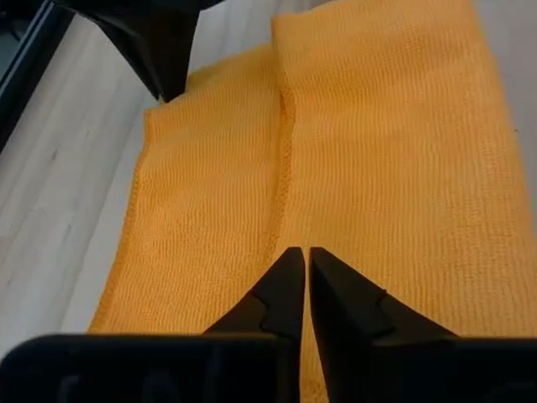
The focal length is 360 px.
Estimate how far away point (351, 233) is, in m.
0.148
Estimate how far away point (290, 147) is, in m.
0.176
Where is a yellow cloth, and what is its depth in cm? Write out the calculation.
Pixel: (332, 143)
Edge pixels: (138, 164), (521, 168)
Size in pixels = √((521 − 138)² + (168 − 164)²) = 383 px
Actual size ≈ 19.2 cm
Distance = focal length × actual size / size in pixels = 360 × 19.2 / 383 = 18.0 cm
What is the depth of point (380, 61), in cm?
17.6
